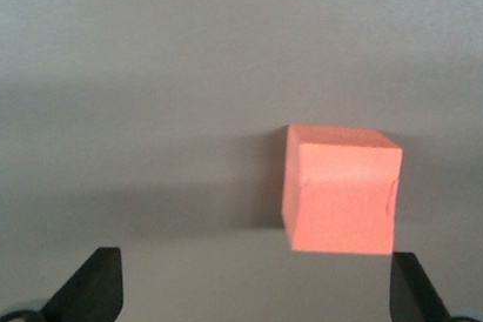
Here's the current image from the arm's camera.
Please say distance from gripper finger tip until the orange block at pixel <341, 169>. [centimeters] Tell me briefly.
Measured from the fingertips, the orange block at pixel <341, 169> is 9.7 centimeters away.
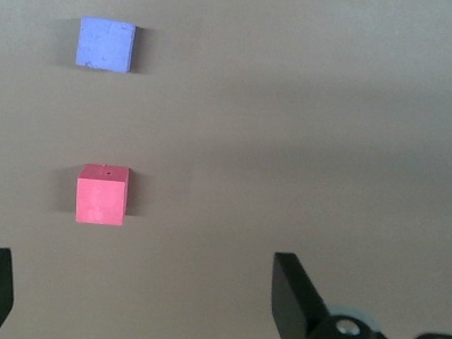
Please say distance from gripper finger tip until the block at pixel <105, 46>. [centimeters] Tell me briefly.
Measured from the fingertips, the block at pixel <105, 46> is 39.1 centimeters away.
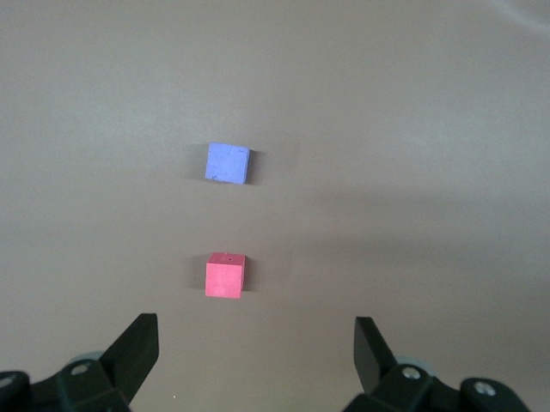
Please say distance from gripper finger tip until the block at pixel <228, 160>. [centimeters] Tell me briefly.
Measured from the fingertips, the block at pixel <228, 160> is 39.7 centimeters away.
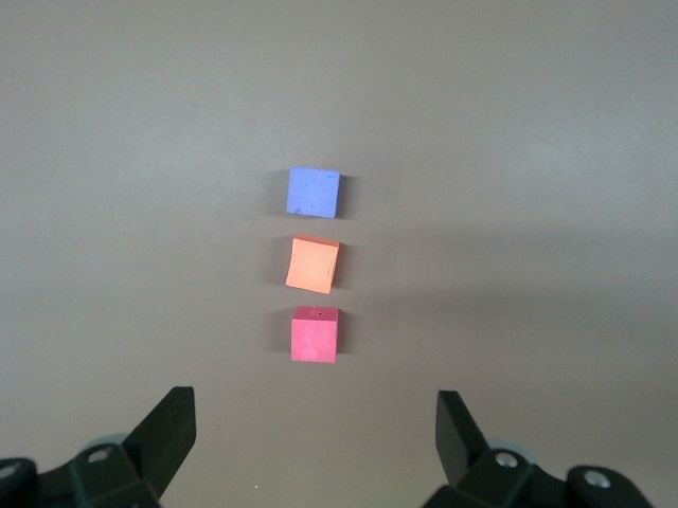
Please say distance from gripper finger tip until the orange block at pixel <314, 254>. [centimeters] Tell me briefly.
Measured from the fingertips, the orange block at pixel <314, 254> is 37.5 centimeters away.
